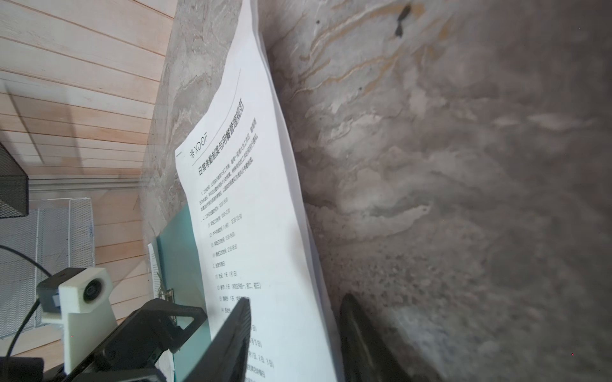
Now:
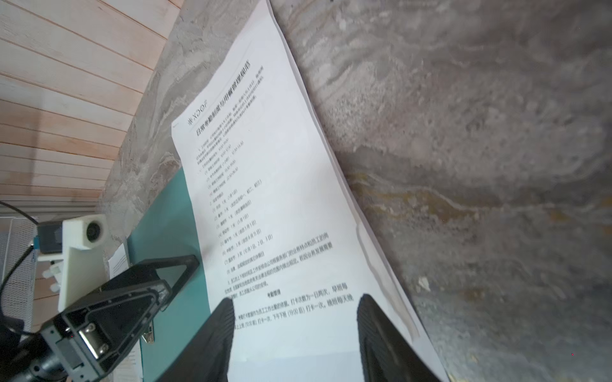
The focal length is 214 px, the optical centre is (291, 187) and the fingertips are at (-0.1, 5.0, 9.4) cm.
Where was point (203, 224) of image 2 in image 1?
[207, 276]
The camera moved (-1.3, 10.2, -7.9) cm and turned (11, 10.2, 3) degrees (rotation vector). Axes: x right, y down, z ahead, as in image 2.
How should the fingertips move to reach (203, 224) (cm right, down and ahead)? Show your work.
Match in image 1: (207, 276)
Lens distortion: small
Corrected for the turn = (207, 276) rotated by (-11, -10.2, -3) degrees = (153, 348)
Disparity in y = 348 - 224 = 124 px
Pixels from centre = 348 - 187 = 161 px
Depth = (focal length * move down - pixels from centre * move ahead) / disparity = (214 * 10.2 - 161 * (-7.9)) / 124 = (2182.8 - (-1271.9)) / 124 = 3454.7 / 124 = 27.9 cm
Right of the camera: about -11.3 cm
Down from the camera: about 4.5 cm
Offset = (right, down, depth) - fingertips = (-11.3, 4.5, 27.9) - (-0.1, 5.0, 9.4) = (-11.2, -0.5, 18.5) cm
Between the fingers? no
